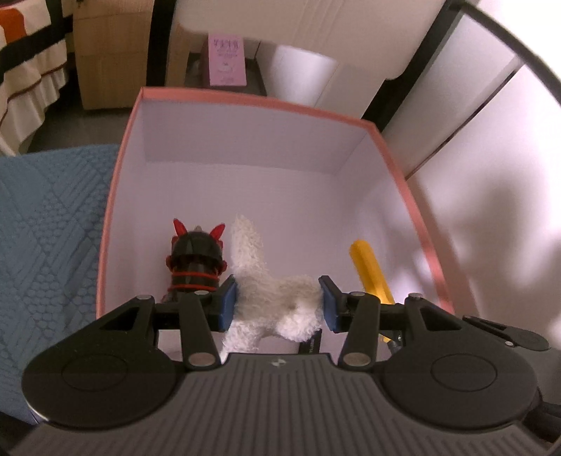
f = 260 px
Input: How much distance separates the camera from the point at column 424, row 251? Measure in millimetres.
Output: 248
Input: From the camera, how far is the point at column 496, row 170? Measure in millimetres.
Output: 220
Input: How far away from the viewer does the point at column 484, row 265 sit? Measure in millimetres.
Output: 242
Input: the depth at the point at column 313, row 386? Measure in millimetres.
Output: 52
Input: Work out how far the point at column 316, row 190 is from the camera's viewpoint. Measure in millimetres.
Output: 377
